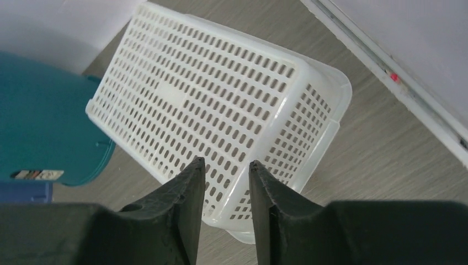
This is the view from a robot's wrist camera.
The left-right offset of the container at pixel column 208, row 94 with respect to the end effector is 2.1 centimeters to the left.
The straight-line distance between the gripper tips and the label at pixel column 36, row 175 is 41.0 centimeters.
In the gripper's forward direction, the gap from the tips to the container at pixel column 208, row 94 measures 12.5 centimeters.
